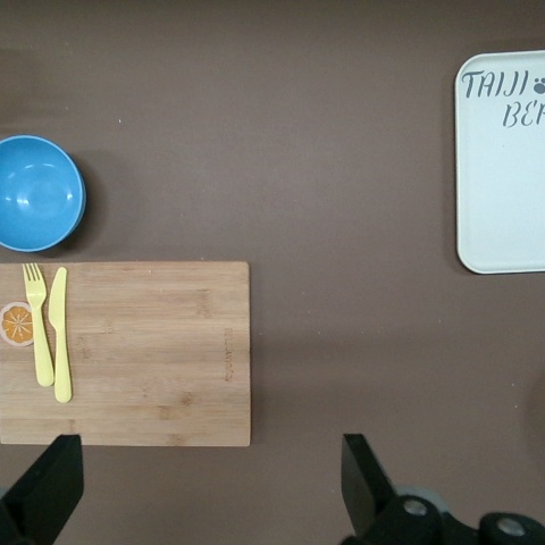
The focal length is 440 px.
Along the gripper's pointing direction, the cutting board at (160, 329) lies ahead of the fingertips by 392mm.
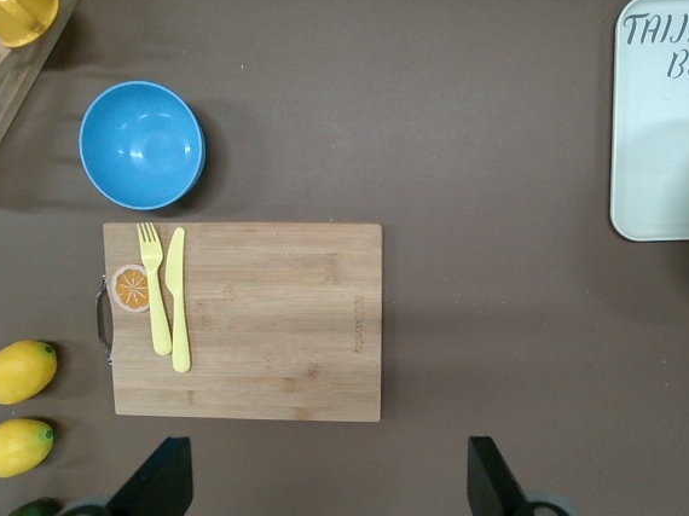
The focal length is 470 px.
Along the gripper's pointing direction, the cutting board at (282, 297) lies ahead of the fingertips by 389mm.
